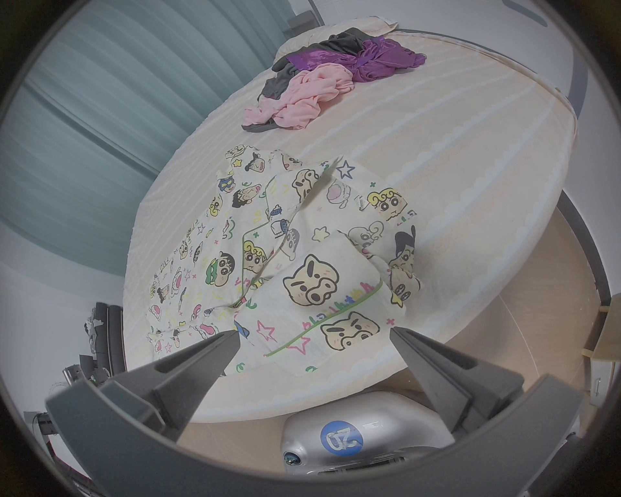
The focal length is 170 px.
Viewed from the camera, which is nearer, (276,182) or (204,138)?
(276,182)

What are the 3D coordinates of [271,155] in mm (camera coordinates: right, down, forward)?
(-66, -158, 259)

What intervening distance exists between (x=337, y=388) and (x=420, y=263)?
0.525 ft

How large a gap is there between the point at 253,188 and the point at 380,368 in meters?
0.32

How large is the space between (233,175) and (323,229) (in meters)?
0.25

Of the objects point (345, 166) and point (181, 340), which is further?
point (181, 340)

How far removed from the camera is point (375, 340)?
0.15 metres

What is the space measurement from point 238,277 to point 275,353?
0.12 metres

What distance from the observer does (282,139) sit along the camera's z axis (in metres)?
0.31

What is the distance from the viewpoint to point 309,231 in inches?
8.09

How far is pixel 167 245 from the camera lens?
1.342ft

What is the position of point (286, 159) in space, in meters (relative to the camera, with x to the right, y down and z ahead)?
(-0.039, -0.146, 0.253)

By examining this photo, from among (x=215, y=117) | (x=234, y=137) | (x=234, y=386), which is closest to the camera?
(x=234, y=386)

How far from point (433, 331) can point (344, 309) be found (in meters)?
0.10

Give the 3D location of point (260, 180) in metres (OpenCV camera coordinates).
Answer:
(-0.091, -0.124, 0.282)

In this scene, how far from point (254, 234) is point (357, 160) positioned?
186 millimetres

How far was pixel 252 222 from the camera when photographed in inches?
10.14

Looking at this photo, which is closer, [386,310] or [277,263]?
[386,310]

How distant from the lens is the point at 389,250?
153 mm

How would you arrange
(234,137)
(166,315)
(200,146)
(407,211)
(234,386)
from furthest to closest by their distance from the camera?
(200,146) > (234,137) > (166,315) > (234,386) > (407,211)

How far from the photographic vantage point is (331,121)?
0.27 m

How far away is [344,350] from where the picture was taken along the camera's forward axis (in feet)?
0.50

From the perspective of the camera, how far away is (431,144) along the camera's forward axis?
0.586 feet
